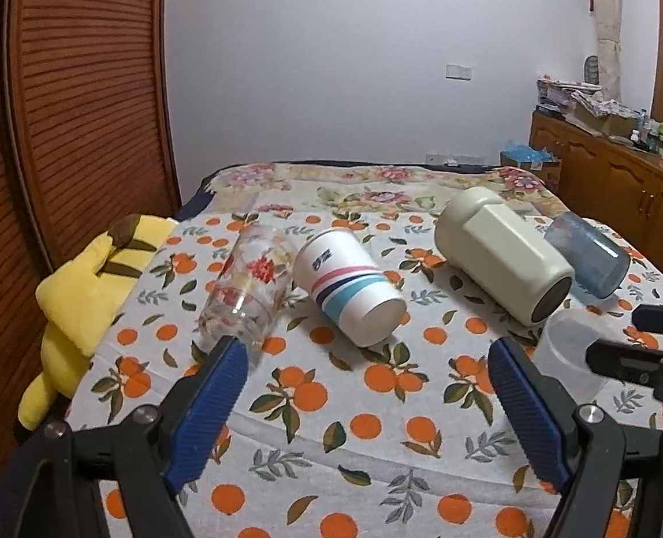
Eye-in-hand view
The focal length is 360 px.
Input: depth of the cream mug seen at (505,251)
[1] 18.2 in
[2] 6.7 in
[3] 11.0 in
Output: [3] 11.0 in
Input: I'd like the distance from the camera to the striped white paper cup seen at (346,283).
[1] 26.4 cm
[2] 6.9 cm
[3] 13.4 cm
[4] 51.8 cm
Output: [1] 26.4 cm
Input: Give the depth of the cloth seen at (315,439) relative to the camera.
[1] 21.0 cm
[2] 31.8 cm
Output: [1] 21.0 cm
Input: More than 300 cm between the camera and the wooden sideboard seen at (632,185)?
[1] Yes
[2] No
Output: [2] No
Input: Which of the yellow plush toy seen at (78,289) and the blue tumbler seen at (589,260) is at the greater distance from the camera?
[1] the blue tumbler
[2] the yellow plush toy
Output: [2] the yellow plush toy
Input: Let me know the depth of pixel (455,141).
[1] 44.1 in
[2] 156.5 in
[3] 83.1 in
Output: [3] 83.1 in
